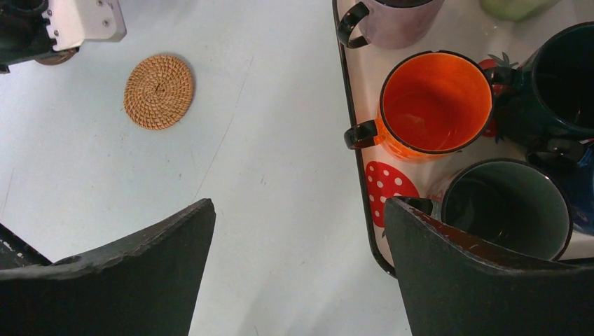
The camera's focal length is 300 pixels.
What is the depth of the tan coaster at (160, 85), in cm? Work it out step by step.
Real size ≈ 9.9 cm
Edges: (159, 55), (159, 129)
Apparent size = 129 - 55 = 74 px
Depth = focal length · real size / apparent size = 300 · 9.9 / 74 = 40.1 cm
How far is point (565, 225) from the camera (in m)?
0.222
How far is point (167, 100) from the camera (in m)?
0.381
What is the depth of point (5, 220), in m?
0.411
